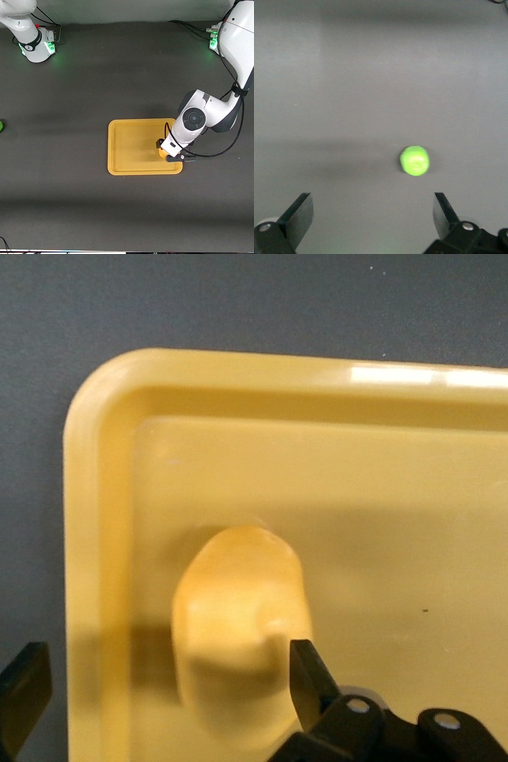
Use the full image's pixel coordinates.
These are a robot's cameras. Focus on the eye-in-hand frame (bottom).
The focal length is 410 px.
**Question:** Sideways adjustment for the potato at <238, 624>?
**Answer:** Something like 2.7 cm to the right.

